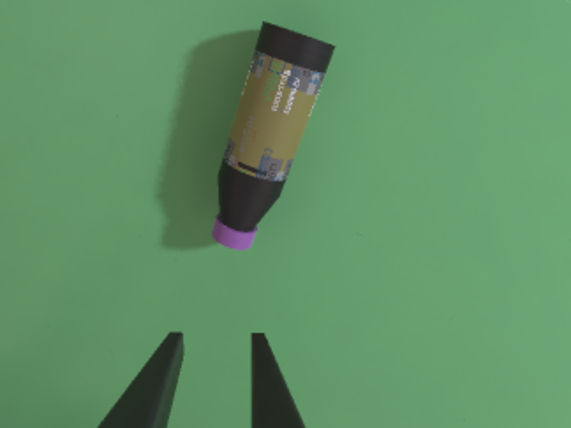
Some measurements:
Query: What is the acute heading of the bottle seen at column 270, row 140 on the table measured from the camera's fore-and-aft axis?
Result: 20°
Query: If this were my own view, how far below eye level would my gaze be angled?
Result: 68°
